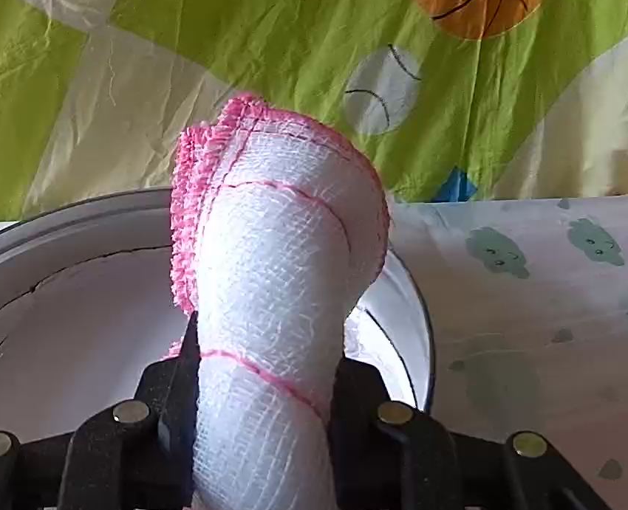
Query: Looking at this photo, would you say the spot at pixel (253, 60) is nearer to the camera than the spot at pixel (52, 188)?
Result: Yes.
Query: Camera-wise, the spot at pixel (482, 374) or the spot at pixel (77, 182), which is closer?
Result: spot at pixel (482, 374)
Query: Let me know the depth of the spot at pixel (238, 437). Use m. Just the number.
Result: 0.073
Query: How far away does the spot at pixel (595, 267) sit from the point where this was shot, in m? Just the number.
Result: 0.287
